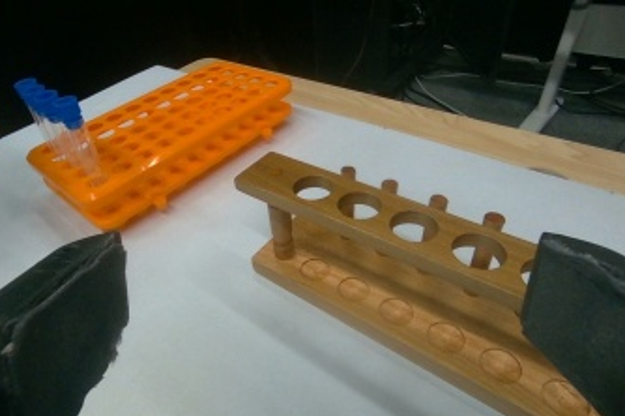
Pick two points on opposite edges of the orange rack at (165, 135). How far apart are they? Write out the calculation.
Real size ≈ 23.8 cm
Edge pixels: (60, 195), (289, 87)
Size in the image = sqrt((289 - 60)^2 + (195 - 87)^2) = 253 px
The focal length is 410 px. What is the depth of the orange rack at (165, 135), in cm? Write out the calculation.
Depth = focal length * real size / size in the image = 410 * 23.8 / 253 = 38.6 cm
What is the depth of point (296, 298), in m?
0.276
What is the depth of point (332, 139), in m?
0.419
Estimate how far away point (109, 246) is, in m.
0.082
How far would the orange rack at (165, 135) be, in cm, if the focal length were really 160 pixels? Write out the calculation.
Depth = focal length * real size / size in the image = 160 * 23.8 / 253 = 15.1 cm
